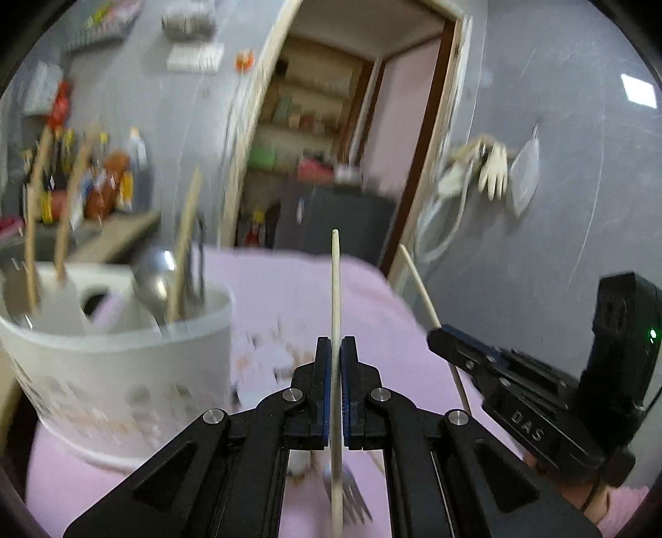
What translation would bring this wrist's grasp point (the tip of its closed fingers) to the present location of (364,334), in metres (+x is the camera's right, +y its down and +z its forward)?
(0.045, 0.044, 0.223)

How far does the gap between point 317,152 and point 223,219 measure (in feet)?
5.00

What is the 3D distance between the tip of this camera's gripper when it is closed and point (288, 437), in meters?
0.07

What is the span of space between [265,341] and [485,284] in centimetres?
79.7

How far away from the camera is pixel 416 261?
103.1cm

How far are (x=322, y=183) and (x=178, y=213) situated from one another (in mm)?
762

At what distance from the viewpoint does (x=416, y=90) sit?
3.853 feet

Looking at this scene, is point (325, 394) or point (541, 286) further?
point (541, 286)

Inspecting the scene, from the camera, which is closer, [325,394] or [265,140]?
[325,394]

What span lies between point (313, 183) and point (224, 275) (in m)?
0.90

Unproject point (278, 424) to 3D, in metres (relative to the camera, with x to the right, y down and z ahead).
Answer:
(-0.016, 0.042, 0.063)

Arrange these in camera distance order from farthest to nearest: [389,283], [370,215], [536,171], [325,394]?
[370,215], [389,283], [536,171], [325,394]

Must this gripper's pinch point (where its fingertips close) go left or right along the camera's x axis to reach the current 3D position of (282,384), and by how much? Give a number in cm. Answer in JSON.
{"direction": "left", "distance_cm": 5.0}

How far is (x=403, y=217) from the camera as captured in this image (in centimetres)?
104.0

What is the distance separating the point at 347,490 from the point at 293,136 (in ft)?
7.14

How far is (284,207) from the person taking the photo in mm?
1497

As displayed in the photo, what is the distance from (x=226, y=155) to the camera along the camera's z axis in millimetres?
651

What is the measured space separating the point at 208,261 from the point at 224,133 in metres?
0.46

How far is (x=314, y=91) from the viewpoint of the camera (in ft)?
5.57

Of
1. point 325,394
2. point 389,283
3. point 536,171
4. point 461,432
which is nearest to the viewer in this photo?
point 461,432

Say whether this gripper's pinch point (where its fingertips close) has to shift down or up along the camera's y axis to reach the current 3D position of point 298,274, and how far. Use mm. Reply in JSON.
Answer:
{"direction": "up", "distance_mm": 43}

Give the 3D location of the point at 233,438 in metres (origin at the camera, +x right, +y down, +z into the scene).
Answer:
(-0.030, 0.048, 0.061)

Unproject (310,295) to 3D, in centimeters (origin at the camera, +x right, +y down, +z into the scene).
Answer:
(-3.6, 2.7, 41.2)

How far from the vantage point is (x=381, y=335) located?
14.08 inches

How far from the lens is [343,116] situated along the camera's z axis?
185.1cm

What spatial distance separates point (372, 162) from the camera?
65.90 inches

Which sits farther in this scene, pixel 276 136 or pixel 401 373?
pixel 276 136
